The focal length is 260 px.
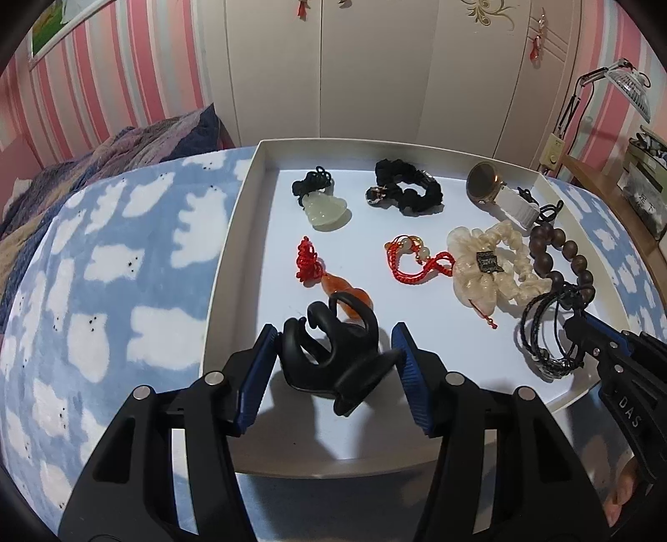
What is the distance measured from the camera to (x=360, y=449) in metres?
0.102

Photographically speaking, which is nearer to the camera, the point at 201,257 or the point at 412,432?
the point at 412,432

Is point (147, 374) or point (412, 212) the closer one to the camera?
point (147, 374)

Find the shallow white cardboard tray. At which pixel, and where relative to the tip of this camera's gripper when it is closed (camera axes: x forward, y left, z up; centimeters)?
(234,234), offset (1.3, 5.8, 5.4)

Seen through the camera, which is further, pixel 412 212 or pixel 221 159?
pixel 221 159

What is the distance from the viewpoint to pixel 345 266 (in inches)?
6.62

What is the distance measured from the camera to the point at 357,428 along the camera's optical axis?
0.109 m

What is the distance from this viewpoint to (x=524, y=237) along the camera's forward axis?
7.82 inches

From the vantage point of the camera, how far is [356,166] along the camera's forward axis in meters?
0.231

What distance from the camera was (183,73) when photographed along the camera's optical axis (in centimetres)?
97.6

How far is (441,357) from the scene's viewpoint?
0.133 m

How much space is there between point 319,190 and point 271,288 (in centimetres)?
9.8

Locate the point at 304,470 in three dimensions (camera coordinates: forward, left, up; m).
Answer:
(0.073, 0.011, -0.076)

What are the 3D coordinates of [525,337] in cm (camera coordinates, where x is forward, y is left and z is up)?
(12.7, -12.4, -4.6)

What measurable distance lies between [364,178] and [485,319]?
158 millimetres

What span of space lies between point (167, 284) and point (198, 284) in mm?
25

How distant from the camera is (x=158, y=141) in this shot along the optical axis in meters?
0.767

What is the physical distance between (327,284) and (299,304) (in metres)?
0.021
